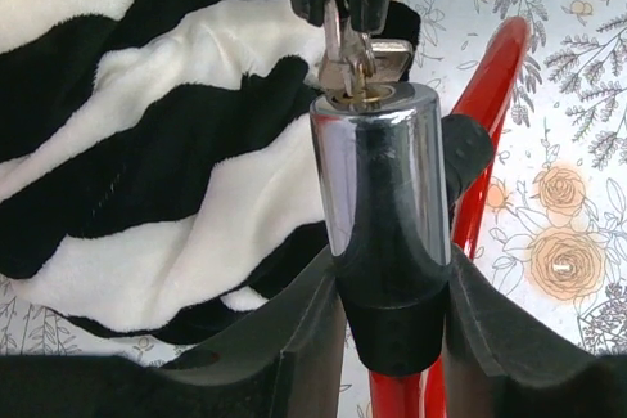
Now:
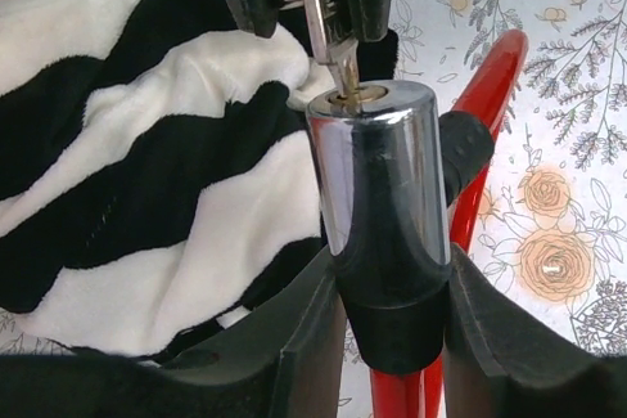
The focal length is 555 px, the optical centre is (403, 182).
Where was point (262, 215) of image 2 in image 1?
[275, 194]
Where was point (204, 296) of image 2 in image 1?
[211, 274]
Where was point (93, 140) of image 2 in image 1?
[104, 105]
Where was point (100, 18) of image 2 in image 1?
out of view
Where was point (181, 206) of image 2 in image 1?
[193, 180]
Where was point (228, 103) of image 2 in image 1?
[244, 75]
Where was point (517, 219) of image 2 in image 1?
[530, 214]
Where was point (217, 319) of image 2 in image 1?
[222, 298]
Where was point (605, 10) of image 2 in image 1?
out of view
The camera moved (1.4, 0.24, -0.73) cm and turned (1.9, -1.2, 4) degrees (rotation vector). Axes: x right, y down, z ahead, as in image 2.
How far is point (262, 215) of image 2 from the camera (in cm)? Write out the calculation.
Match in image 1: (275, 194)
Lens distortion: small
With the camera's turn undone = (275, 194) rotated by (-1.9, 1.2, -4) degrees = (289, 221)
Disparity in x = 289 - 262 = 27 px
Pixels from centre = 289 - 403 = -114 px
Depth = (focal length × move right - pixels from centre × move ahead) / disparity = (555 × 1.4 - (-114) × (-0.73)) / 27 = (777 - 83.22) / 27 = 693.78 / 27 = 25.7 cm
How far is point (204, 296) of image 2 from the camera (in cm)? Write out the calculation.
Match in image 1: (211, 274)
Lens distortion: small
With the camera's turn undone = (211, 274) rotated by (-1.9, 1.2, -4) degrees = (230, 305)
Disparity in x = 230 - 204 = 26 px
Pixels from centre = 230 - 403 = -173 px
Depth = (focal length × move right - pixels from centre × move ahead) / disparity = (555 × 1.4 - (-173) × (-0.73)) / 26 = (777 - 126.29) / 26 = 650.71 / 26 = 25.0 cm
